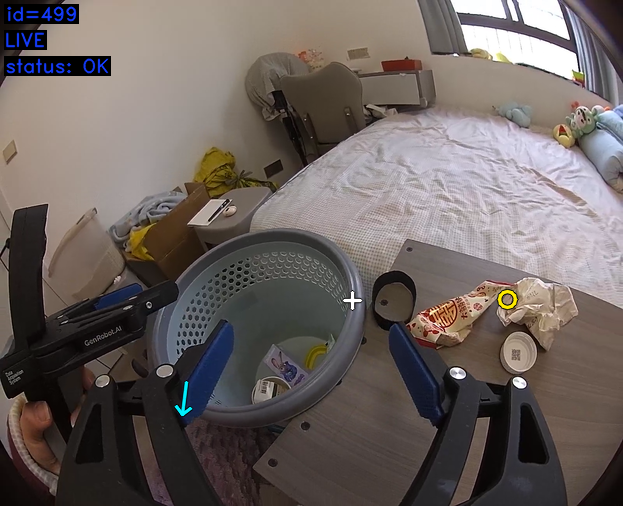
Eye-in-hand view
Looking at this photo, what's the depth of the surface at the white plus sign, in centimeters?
around 22.5 cm
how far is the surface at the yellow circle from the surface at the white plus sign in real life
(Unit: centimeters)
around 15.4 cm
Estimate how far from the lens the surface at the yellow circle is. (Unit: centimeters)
around 16.5 cm
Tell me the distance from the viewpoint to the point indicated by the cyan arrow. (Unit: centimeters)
around 5.7 cm
